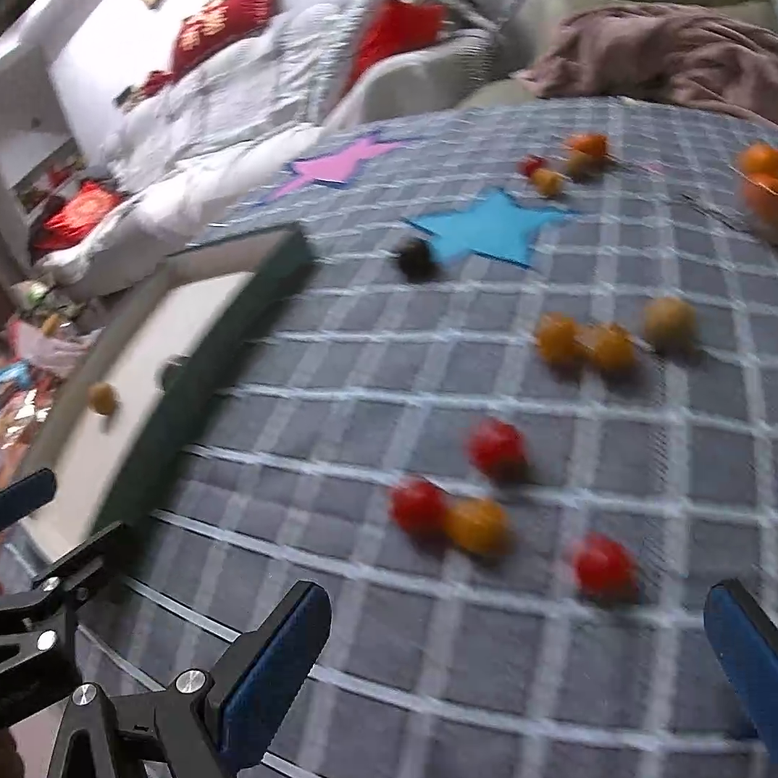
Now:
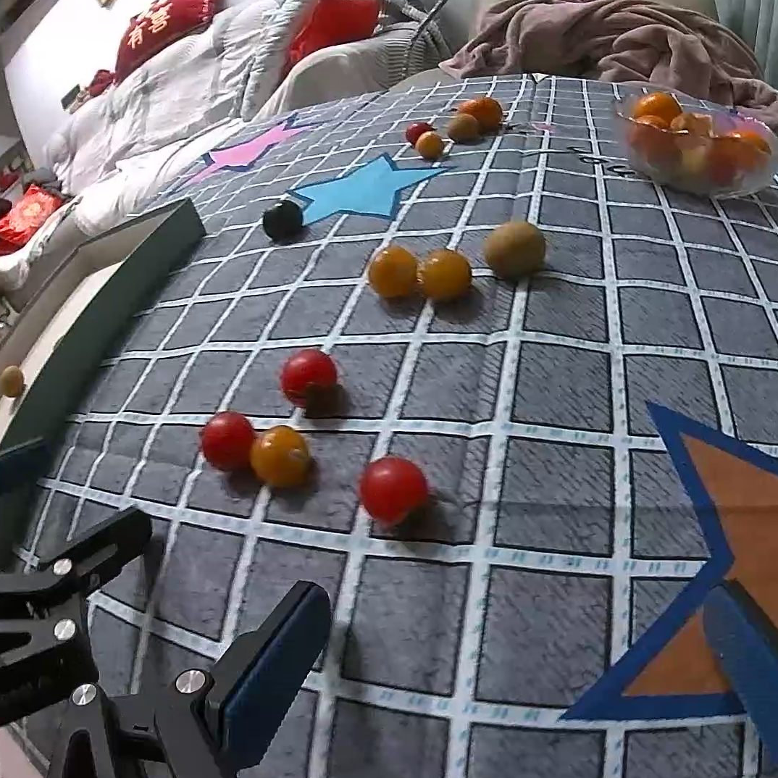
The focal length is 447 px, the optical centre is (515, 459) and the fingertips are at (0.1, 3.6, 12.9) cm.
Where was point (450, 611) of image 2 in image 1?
[648, 665]
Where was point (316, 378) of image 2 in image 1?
[509, 451]
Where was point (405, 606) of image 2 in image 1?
[609, 663]
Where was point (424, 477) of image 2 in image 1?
[626, 555]
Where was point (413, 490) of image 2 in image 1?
[620, 567]
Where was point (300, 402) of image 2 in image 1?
[490, 472]
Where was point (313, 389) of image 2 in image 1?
[506, 462]
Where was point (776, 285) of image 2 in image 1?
out of view
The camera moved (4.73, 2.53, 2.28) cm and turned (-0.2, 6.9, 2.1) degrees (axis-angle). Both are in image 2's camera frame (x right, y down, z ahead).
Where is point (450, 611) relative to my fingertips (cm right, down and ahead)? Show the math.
Same point in image 1: (648, 665)
Lens distortion: too large to triangulate
Depth ≈ 11.4 cm
Right of the camera ≈ -1.7 cm
Down from the camera ≈ 4.1 cm
From the fingertips = (right, down, depth) − fingertips = (-1.7, 4.1, 11.4) − (0.1, 3.6, 12.9) = (-1.8, 0.5, -1.5) cm
Would closing now pinch that exact spot? yes
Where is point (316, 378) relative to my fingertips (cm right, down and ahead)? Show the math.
Same point in image 1: (509, 451)
Lens distortion: too large to triangulate
Depth ≈ 14.3 cm
Right of the camera ≈ -6.9 cm
Down from the camera ≈ -2.8 cm
From the fingertips = (right, down, depth) − fingertips = (-6.9, -2.8, 14.3) − (0.1, 3.6, 12.9) = (-7.0, -6.4, 1.4) cm
Would closing now pinch that exact spot? no
